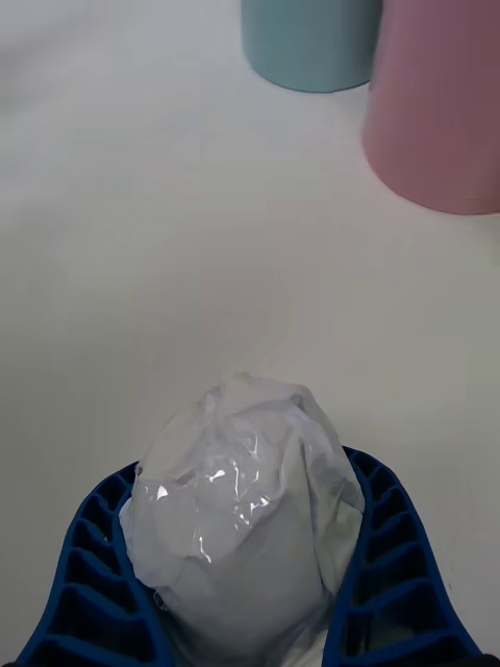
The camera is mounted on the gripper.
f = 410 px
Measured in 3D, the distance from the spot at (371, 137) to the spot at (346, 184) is 3.8 cm.
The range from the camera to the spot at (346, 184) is 32.0 cm.
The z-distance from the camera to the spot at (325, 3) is 29.8 cm.
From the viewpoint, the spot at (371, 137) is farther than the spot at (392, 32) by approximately 6.6 cm.
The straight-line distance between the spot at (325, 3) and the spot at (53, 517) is 39.9 cm.
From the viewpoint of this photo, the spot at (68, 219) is 33.4 cm away.
